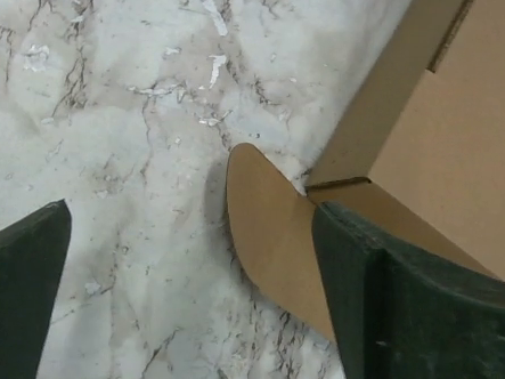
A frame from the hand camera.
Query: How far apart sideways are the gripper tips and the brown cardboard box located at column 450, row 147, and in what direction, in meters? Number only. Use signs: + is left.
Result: -0.114
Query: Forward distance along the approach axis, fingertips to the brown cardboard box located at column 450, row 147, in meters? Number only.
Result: 0.045
